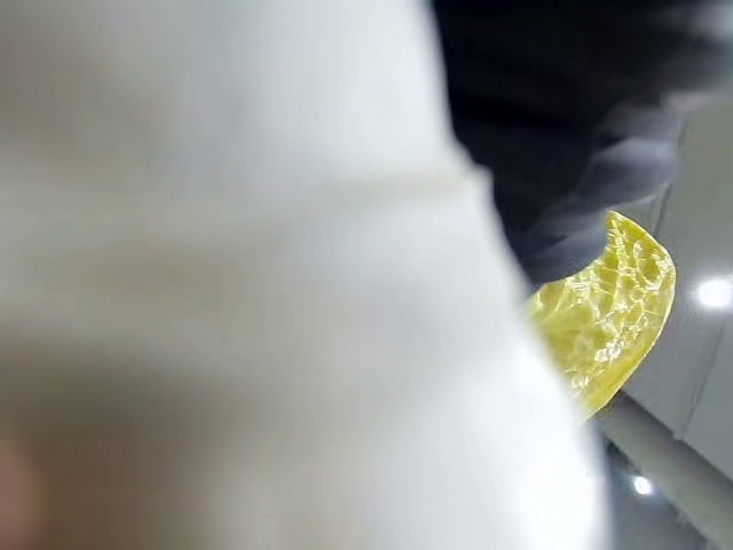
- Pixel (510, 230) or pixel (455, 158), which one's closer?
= pixel (455, 158)
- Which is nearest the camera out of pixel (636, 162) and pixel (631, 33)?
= pixel (631, 33)
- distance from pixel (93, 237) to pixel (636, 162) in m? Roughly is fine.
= 0.08
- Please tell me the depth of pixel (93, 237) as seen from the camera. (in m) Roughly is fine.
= 0.04
